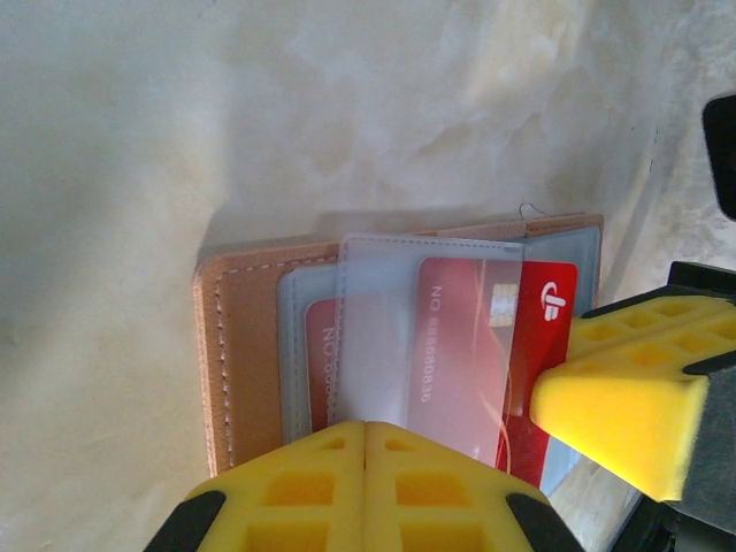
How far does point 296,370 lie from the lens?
0.085 m

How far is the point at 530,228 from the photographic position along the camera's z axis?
0.137 meters

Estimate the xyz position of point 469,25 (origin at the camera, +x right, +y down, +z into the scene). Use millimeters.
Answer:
(27, -63, 111)

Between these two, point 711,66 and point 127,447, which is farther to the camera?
point 711,66

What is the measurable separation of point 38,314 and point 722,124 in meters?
0.187

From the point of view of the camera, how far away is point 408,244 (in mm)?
95

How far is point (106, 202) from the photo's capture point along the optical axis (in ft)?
0.213

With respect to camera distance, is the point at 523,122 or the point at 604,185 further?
the point at 604,185

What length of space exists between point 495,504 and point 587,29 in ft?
0.514

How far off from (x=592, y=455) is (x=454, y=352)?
50 millimetres

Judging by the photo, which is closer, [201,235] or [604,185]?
[201,235]

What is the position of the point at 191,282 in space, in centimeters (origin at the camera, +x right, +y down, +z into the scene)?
(-2.8, 0.0, 7.5)

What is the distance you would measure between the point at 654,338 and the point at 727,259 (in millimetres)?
343

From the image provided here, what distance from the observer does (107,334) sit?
6.8cm

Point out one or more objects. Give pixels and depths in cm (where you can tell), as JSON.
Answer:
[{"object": "clear pocket sleeve", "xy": [391, 334]}, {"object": "red credit card", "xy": [543, 312], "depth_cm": 11.9}]

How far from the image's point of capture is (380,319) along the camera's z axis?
0.306 ft

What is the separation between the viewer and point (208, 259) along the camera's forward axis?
7.6 cm

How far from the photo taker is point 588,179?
6.68 inches
